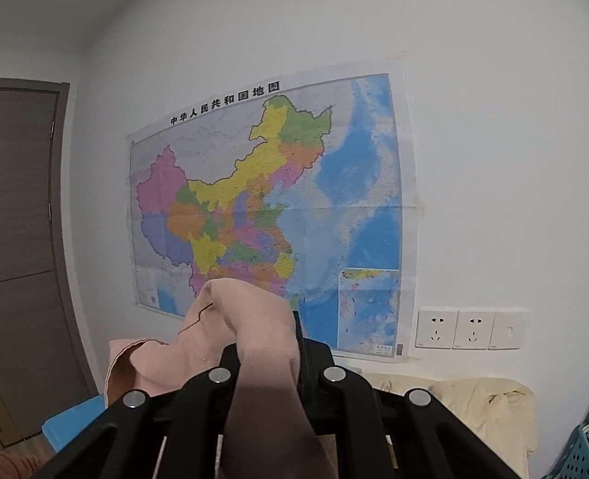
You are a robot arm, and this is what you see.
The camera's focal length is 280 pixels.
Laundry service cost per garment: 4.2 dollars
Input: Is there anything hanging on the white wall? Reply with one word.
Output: Yes
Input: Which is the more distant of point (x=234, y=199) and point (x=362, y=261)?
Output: point (x=234, y=199)
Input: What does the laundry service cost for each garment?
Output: The laundry service costs 4.2 dollars per garment.
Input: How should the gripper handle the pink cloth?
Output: Pinch it gently and lift slowly so the soft fabric doesn't snag or stretch.
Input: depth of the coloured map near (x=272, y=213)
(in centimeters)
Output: roughly 59.7 cm
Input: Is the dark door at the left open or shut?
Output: The dark door appears to be shut.
